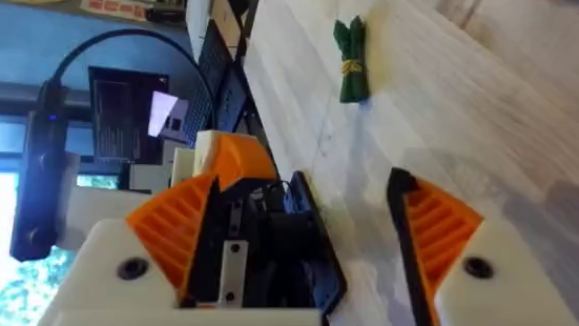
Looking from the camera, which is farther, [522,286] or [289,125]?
[289,125]

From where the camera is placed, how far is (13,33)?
2.477 metres

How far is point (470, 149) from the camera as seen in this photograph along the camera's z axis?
11.36 inches

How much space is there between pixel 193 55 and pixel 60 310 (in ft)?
8.692

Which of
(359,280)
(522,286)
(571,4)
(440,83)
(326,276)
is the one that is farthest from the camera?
(326,276)

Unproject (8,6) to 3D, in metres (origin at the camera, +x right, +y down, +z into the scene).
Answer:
(-1.723, -0.961, 2.382)

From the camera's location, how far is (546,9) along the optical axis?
23.8 centimetres

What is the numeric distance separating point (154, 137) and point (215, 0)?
2.493ft

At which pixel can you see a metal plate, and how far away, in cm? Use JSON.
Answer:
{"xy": [232, 272], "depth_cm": 30.8}

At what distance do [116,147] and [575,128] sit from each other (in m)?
2.085

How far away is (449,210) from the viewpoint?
0.558ft

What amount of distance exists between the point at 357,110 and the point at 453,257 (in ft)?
0.993

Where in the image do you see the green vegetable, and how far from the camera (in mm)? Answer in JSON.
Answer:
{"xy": [352, 47], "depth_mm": 428}

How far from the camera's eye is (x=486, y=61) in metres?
0.279

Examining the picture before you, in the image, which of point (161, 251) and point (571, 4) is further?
point (571, 4)

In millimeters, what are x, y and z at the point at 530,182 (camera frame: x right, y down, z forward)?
(154, 12, 244)

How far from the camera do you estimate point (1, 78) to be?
2.623 m

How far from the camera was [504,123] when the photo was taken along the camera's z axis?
26.2cm

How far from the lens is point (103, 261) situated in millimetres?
145
